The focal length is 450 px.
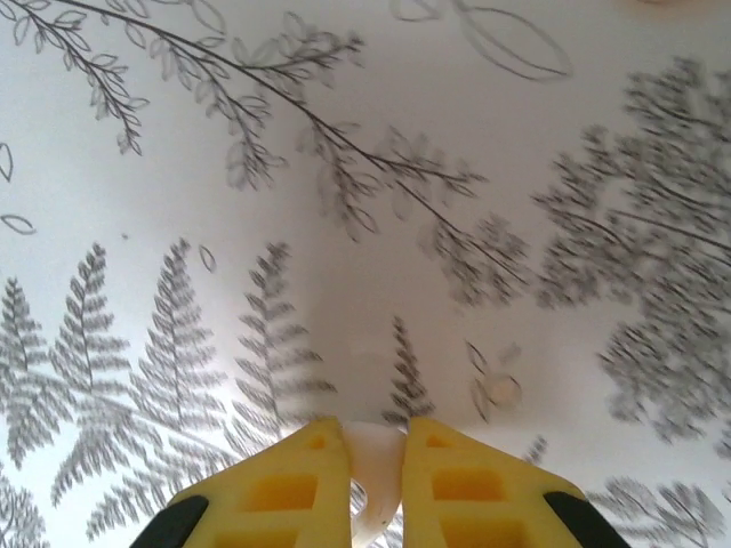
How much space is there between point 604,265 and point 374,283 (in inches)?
1.81

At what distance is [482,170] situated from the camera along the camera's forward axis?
0.275ft

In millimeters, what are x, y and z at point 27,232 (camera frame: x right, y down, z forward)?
(-70, -8, 90)

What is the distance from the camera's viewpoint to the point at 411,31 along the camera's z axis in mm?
77

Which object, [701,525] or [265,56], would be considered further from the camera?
[701,525]

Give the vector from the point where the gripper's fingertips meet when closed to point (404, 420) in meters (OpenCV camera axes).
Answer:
(0.007, -0.003, 0.006)

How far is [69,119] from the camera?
0.083 meters

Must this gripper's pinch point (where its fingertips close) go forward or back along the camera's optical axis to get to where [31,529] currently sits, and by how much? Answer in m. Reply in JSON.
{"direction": "forward", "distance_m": 0.019}

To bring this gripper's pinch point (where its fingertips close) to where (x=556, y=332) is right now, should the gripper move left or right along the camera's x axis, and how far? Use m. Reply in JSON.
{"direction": "right", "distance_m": 0.038}

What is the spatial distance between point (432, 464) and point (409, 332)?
28mm

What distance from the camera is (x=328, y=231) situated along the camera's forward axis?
0.088m

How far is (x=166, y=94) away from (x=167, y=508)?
0.069m

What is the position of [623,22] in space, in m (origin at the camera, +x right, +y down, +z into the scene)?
(0.044, -0.043, 0.076)

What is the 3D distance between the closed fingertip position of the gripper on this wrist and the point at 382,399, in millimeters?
10

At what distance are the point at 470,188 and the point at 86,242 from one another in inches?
3.06

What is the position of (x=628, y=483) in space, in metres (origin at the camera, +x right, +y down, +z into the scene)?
(0.060, 0.049, 0.102)

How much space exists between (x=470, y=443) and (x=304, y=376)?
3.7 cm

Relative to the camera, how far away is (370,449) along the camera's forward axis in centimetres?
8.9

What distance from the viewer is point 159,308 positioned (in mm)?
94

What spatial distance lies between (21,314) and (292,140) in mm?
71

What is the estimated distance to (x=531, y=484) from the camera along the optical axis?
6.5cm

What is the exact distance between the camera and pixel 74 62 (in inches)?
3.18

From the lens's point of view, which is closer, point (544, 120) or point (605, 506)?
point (544, 120)

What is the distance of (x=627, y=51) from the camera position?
77 millimetres
